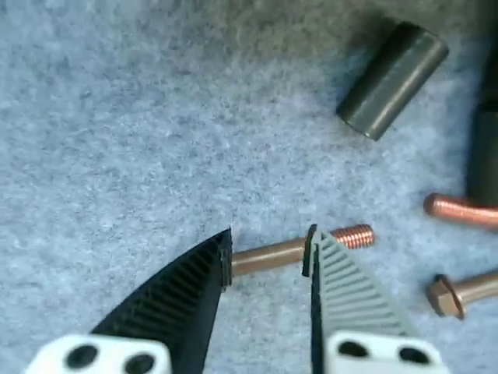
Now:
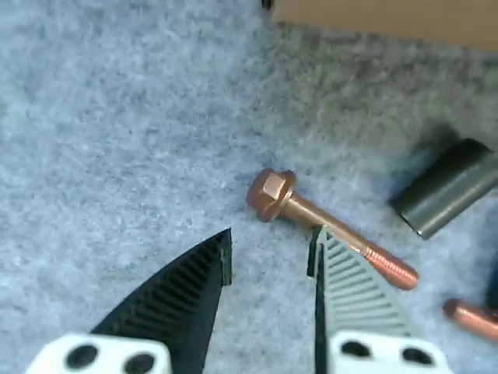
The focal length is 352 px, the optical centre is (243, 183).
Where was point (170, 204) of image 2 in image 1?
[128, 162]
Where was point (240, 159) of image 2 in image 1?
[177, 103]
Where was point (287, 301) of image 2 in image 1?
[265, 229]
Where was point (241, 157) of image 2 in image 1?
[177, 100]
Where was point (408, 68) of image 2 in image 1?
out of view
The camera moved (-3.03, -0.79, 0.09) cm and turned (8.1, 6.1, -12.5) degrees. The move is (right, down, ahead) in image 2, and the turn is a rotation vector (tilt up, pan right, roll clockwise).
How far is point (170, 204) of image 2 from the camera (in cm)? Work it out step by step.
Same point in image 1: (128, 162)
Lens distortion: small
With the camera's turn undone = (128, 162) rotated by (-8.1, -6.1, 12.5) degrees = (88, 182)
Shift in x = 88 - 170 = -82 px
Pixels from centre = 88 - 243 = -155 px
Depth = (focal length * move right - pixels from centre * move ahead) / shift = (352 * (-3.03) - (-155) * 0.09) / (-82) = (-1066.56 - (-13.95)) / (-82) = -1052.61 / (-82) = 12.8 cm
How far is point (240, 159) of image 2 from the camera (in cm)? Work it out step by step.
Same point in image 1: (177, 103)
Lens distortion: small
With the camera's turn undone = (177, 103) rotated by (-8.1, -6.1, 12.5) degrees = (153, 136)
Shift in x = 153 - 240 = -87 px
Pixels from centre = 153 - 243 = -90 px
Depth = (focal length * move right - pixels from centre * move ahead) / shift = (352 * (-3.03) - (-90) * 0.09) / (-87) = (-1066.56 - (-8.1)) / (-87) = -1058.46 / (-87) = 12.2 cm
